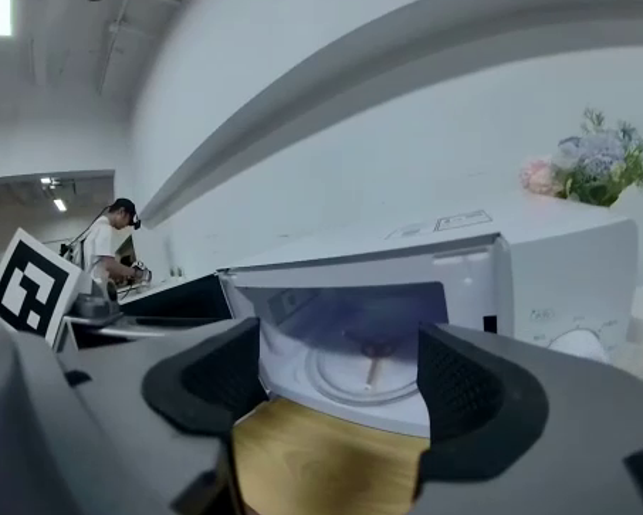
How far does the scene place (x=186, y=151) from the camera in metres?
0.959

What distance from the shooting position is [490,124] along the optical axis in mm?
374

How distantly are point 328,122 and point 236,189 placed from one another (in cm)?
60.8

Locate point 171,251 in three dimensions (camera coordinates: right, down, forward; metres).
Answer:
(-1.455, -0.015, 1.879)

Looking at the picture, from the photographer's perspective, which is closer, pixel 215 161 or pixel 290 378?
pixel 290 378

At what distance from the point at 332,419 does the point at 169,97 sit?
1.828 meters

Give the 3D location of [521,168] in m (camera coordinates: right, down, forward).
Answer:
(0.488, -0.202, 0.364)

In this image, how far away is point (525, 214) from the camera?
11.7cm

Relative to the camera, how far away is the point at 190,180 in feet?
4.292

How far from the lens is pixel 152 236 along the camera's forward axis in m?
2.264

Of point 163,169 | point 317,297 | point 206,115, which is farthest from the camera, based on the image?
point 163,169

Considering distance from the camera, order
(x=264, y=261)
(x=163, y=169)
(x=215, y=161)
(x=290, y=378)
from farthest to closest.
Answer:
(x=163, y=169) → (x=215, y=161) → (x=290, y=378) → (x=264, y=261)

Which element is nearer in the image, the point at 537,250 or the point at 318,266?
the point at 537,250

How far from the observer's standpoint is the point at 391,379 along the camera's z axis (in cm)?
28.5

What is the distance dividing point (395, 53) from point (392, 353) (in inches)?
30.53

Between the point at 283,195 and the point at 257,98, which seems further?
the point at 283,195

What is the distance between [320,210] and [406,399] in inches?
24.72

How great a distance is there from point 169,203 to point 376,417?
2.119 metres

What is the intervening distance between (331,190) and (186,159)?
0.864 meters

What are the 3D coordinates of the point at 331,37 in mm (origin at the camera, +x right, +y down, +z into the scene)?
(14, -575, 389)

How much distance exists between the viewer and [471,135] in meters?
0.411

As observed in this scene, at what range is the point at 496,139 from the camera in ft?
1.244

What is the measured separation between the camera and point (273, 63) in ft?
1.689
